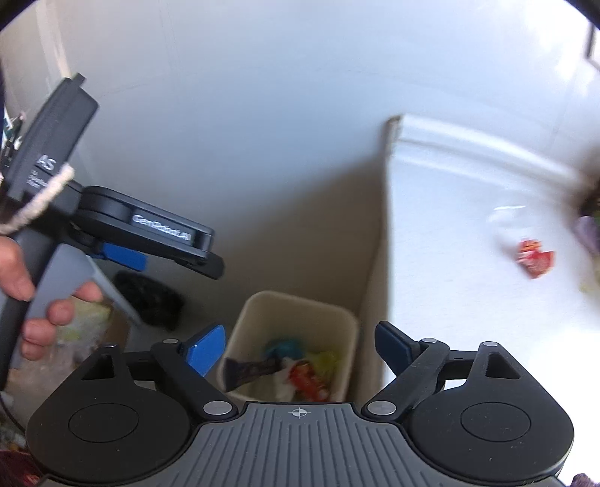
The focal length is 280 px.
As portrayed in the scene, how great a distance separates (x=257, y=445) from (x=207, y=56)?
0.42 meters

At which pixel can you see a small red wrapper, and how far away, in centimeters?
[534,259], 23.2 centimeters

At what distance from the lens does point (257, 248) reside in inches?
23.98

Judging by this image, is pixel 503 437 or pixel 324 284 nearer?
pixel 503 437

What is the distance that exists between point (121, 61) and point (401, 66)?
1.399 ft

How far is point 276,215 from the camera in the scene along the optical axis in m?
0.52

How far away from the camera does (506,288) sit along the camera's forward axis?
0.23 meters

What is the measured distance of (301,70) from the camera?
0.30m

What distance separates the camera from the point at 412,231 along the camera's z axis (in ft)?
0.91

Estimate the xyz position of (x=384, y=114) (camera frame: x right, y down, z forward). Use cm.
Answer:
(10.7, -19.5, 32.2)

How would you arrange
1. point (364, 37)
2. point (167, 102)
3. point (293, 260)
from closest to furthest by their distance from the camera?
point (364, 37)
point (167, 102)
point (293, 260)

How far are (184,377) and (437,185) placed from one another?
350 mm

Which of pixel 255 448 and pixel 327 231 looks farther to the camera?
pixel 327 231

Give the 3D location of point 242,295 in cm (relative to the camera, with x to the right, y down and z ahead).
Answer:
(-17.8, 9.5, 80.2)

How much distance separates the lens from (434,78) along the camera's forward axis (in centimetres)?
26.2

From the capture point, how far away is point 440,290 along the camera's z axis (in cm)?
23.6

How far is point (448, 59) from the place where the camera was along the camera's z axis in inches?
9.27

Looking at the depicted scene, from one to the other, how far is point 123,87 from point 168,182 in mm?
219
